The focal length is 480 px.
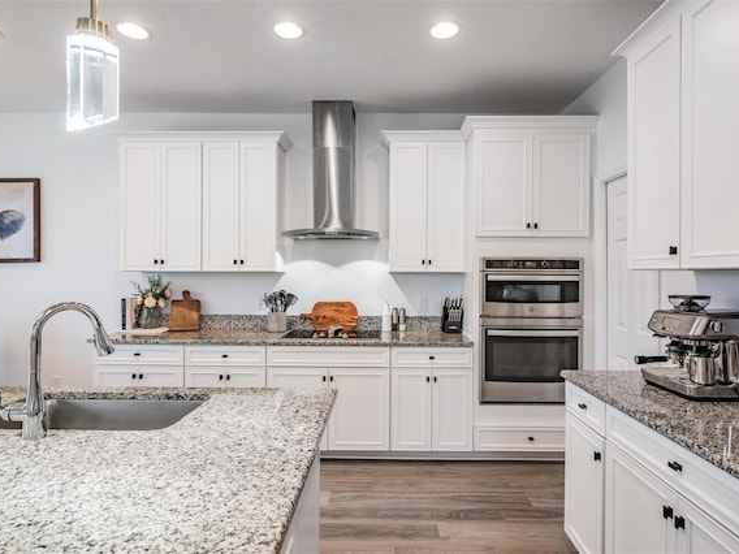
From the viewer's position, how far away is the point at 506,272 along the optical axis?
336cm

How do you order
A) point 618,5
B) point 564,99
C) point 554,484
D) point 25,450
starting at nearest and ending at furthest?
point 25,450 → point 618,5 → point 554,484 → point 564,99

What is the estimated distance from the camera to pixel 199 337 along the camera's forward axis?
359cm

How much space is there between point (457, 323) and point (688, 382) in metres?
2.06

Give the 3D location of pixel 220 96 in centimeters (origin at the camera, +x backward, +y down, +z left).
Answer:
(-368, -138, 114)

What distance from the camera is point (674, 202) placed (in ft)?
6.34

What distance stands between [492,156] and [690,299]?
1832 mm

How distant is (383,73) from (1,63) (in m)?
2.47

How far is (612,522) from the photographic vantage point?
6.03ft

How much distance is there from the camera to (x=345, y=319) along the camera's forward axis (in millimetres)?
3908

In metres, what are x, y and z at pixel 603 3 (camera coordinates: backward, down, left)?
(-2.33, -1.35, -1.15)

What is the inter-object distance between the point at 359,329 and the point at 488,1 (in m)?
2.53

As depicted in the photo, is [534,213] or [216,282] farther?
[216,282]

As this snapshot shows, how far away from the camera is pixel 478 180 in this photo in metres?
3.39

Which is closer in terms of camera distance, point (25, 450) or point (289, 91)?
point (25, 450)

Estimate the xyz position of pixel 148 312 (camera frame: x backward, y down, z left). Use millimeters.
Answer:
(-3950, 294, 1810)

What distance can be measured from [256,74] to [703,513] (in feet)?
10.8

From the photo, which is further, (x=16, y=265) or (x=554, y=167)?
(x=16, y=265)

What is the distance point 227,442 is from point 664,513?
1.36 m

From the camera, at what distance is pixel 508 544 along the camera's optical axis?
2.40m

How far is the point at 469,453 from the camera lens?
344 centimetres

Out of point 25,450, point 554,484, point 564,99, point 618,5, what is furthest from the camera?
point 564,99

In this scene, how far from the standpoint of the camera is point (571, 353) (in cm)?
335
